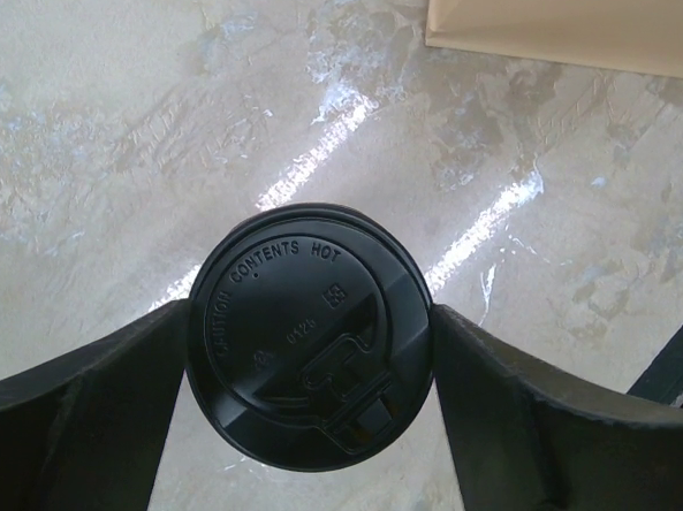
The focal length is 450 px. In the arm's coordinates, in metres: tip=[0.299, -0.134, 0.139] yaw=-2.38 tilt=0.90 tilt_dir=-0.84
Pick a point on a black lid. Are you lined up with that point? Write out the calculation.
Black lid: pixel (309, 342)
Going straight down, the gripper lands at: (308, 313)
Gap right in the image ≈ 0.000 m
Gap up in the image ≈ -0.008 m
Image right, in the arm's axes = (cos(yaw), sin(yaw)) = (cos(-2.38), sin(-2.38)) = (-0.724, -0.690)
Image up, in the arm's axes = (-sin(yaw), cos(yaw)) = (0.690, -0.724)
Move = gap right × image right + gap up × image up = 0.000 × (-0.724, -0.690) + (-0.008) × (0.690, -0.724) = (-0.006, 0.006) m
Goal = tip + move = (0.299, -0.134) + (-0.006, 0.006) = (0.293, -0.128) m
Length of the move = √((-0.006)² + 0.006²) = 0.008 m
Lined up (within 0.02 m)? 0.008 < 0.02, so yes
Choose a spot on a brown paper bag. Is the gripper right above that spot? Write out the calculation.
Brown paper bag: pixel (619, 14)
Going straight down, the gripper lands at: (308, 313)
Gap right in the image ≈ 0.159 m
Gap up in the image ≈ 0.145 m
Image right, in the arm's axes = (cos(yaw), sin(yaw)) = (cos(-2.38), sin(-2.38)) = (-0.724, -0.690)
Image up, in the arm's axes = (-sin(yaw), cos(yaw)) = (0.690, -0.724)
Move = gap right × image right + gap up × image up = 0.159 × (-0.724, -0.690) + 0.145 × (0.690, -0.724) = (-0.015, -0.215) m
Goal = tip + move = (0.299, -0.134) + (-0.015, -0.215) = (0.284, -0.349) m
Length of the move = √((-0.015)² + (-0.215)²) = 0.216 m
Lined up (within 0.02 m)? 0.216 ≥ 0.02, so no
